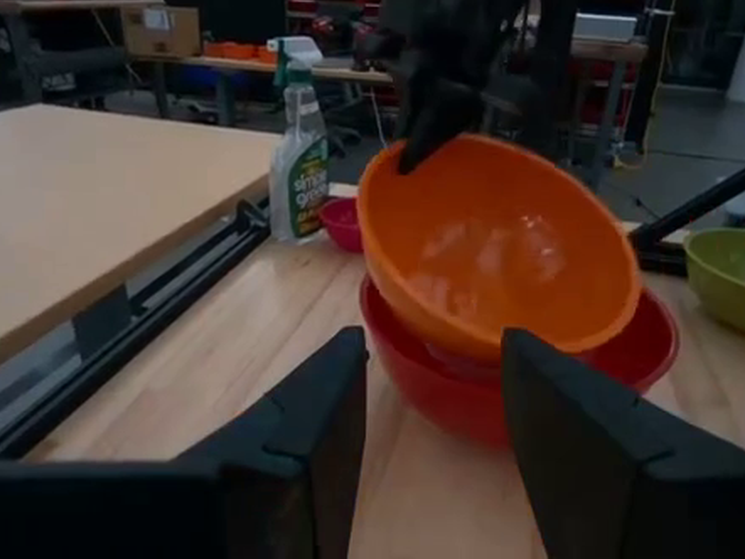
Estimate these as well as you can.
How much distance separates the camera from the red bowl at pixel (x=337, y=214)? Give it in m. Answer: Roughly 0.796 meters
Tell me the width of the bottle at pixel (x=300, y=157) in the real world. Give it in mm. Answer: Roughly 75 millimeters
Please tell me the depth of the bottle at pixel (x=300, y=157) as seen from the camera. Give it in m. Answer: Roughly 0.737 meters
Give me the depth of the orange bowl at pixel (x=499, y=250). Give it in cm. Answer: Roughly 46.7 centimeters
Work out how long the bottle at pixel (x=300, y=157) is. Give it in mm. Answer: Roughly 241 millimeters
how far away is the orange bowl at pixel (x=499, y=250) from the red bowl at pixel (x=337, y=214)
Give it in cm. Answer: Roughly 37.6 centimeters
